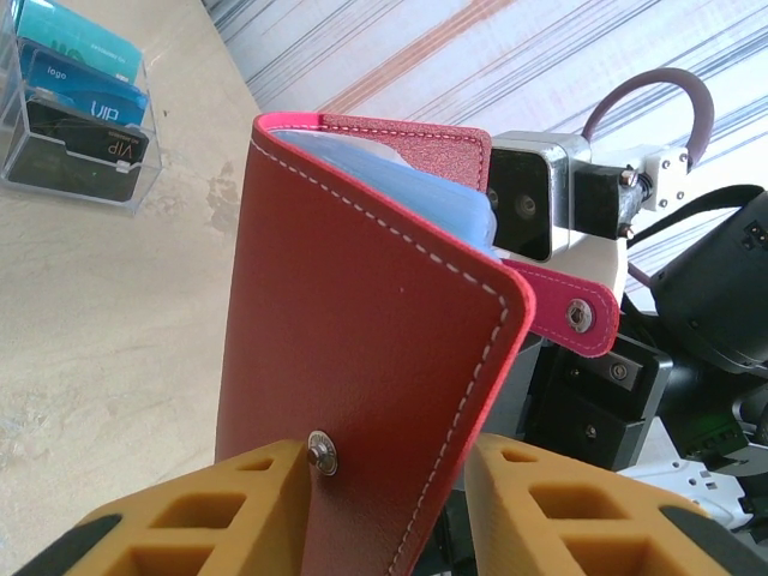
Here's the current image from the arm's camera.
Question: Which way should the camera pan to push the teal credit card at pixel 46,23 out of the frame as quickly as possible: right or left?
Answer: Right

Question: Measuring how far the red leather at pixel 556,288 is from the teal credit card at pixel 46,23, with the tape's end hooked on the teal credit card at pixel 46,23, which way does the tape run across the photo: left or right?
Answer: Right

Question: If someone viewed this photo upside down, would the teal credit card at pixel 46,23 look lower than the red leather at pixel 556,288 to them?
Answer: Yes

